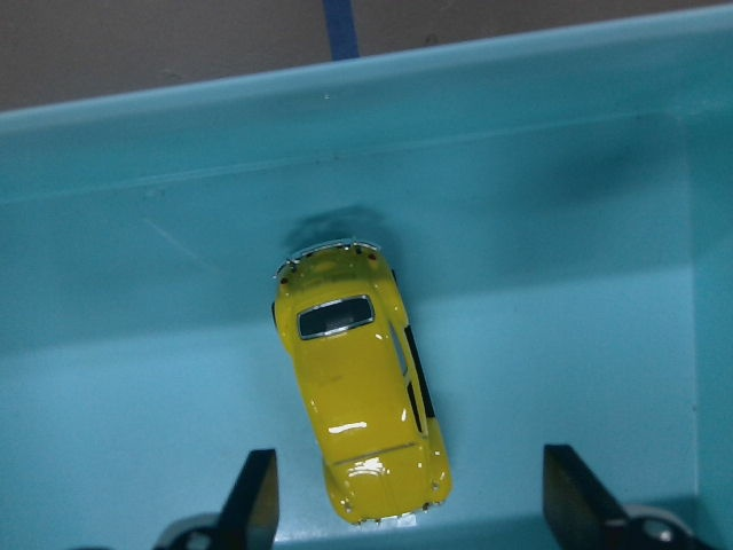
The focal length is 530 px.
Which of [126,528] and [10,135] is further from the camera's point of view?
[126,528]

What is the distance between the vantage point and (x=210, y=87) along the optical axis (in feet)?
0.33

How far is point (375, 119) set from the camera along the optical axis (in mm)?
145

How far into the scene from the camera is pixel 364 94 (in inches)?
4.41

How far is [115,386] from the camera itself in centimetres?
21.5

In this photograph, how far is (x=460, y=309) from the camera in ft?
0.68

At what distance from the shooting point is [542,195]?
0.654ft

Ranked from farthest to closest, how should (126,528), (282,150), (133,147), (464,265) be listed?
1. (126,528)
2. (464,265)
3. (282,150)
4. (133,147)

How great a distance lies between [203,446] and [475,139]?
0.16 m

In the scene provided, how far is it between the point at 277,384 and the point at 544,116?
0.14 m

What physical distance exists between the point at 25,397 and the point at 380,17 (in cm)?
20.5

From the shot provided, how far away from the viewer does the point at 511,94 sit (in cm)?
13.7

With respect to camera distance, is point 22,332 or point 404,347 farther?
point 22,332

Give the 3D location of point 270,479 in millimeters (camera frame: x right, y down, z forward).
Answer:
(-28, 57, 146)

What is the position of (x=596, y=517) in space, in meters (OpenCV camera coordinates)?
(0.052, 0.057, 0.123)

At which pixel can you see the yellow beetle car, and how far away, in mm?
(356,394), 179 mm

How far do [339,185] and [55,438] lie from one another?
0.16 m

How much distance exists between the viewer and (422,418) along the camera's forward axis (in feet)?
0.62
